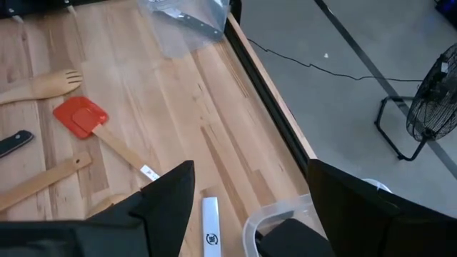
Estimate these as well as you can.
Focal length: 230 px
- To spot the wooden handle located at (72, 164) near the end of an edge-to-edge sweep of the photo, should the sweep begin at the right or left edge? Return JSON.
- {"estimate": "right"}
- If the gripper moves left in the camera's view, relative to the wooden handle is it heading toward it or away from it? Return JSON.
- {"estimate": "toward it"}
